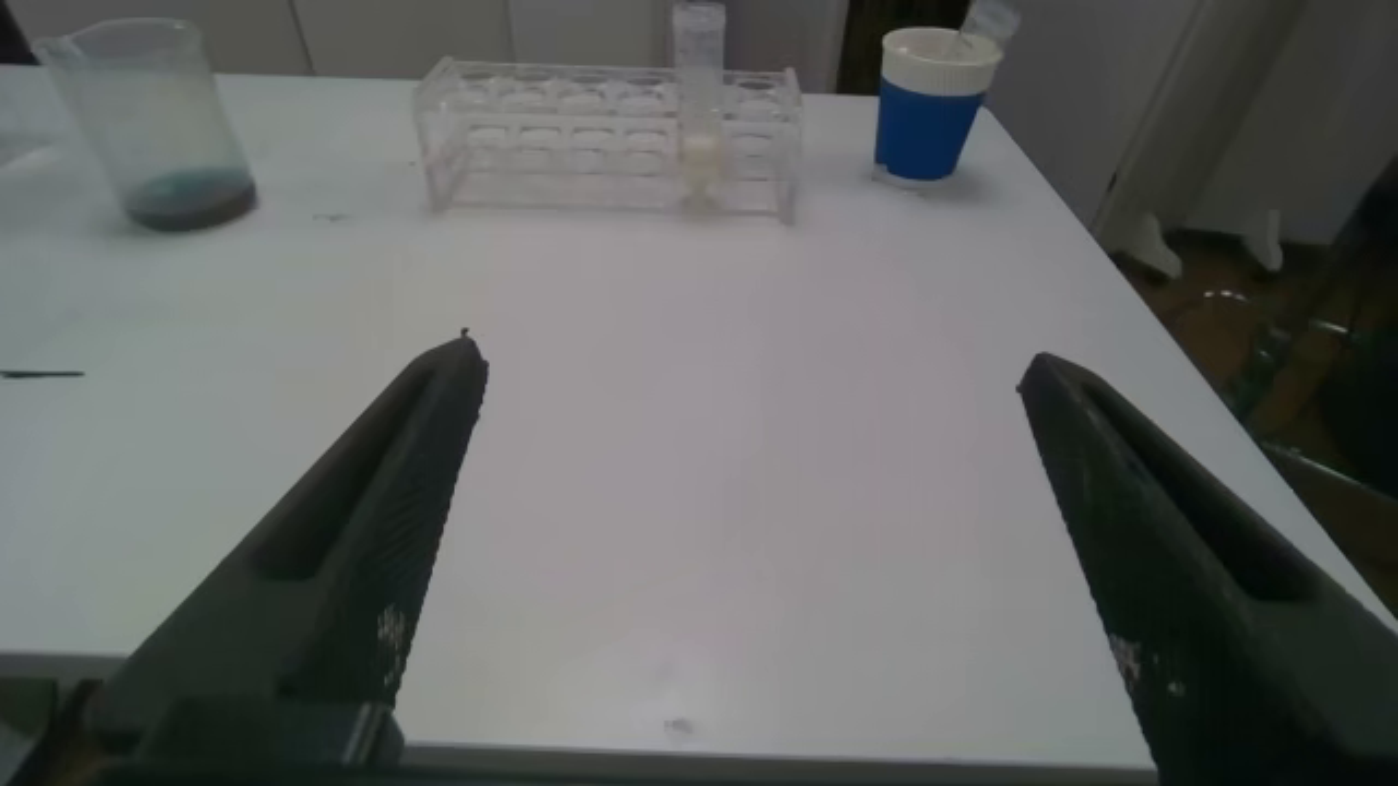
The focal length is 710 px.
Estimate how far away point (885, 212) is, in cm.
47.9
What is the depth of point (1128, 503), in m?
0.091
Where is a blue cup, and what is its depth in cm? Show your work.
Pixel: (940, 62)
Edge pixels: (881, 105), (975, 111)
Apparent size = sqrt((975 - 881)^2 + (111 - 105)^2) = 94 px
True size ≈ 6.1 cm
Distance = focal length * true size / apparent size = 710 * 6.1 / 94 = 46.1 cm
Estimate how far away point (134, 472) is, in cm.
29.2
